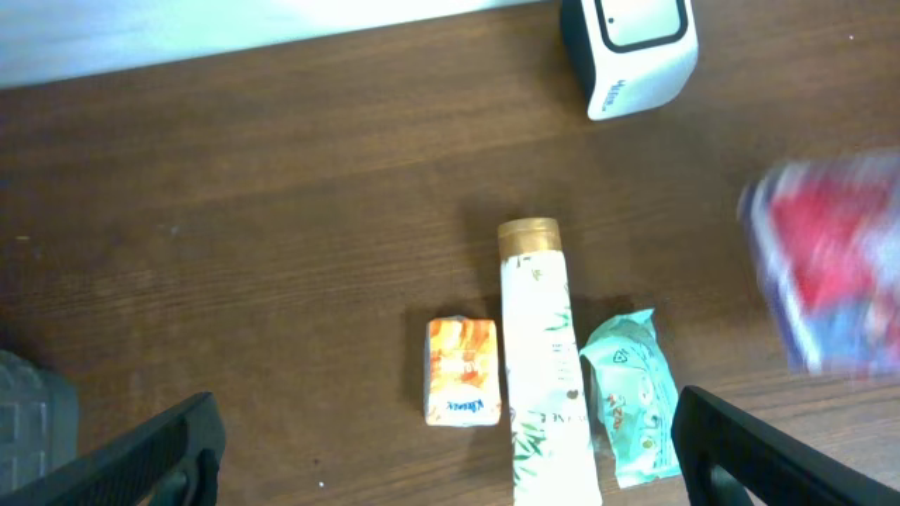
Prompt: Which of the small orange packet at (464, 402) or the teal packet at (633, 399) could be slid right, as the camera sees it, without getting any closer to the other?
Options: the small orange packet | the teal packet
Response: the teal packet

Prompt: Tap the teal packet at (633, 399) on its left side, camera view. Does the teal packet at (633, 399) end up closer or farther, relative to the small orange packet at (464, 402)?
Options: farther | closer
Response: farther

